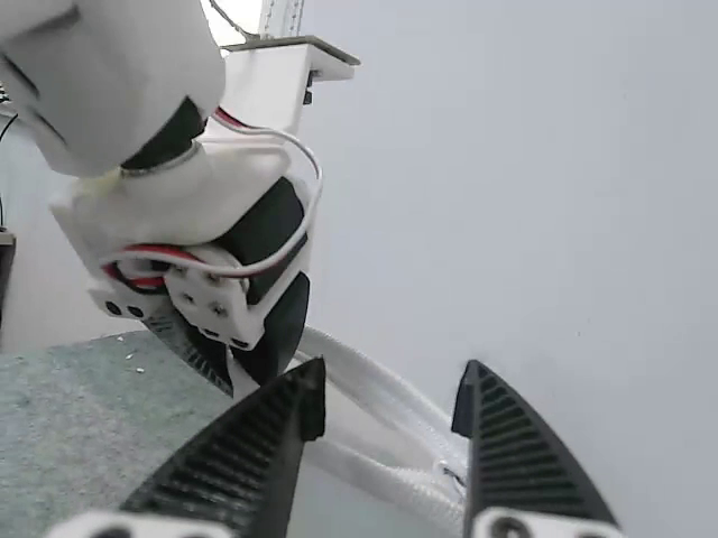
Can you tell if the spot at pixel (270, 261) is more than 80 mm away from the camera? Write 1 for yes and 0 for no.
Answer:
1
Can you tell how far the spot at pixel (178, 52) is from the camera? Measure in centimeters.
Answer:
Looks like 11.1 cm.
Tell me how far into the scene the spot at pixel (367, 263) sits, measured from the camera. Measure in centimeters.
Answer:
I'd estimate 47.4 cm.
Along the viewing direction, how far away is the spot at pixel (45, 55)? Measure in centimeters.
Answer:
I'd say 10.2 cm.
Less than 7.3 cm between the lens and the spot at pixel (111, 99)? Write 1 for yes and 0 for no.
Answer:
0
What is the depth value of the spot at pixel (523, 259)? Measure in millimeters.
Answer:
Looks like 387 mm.
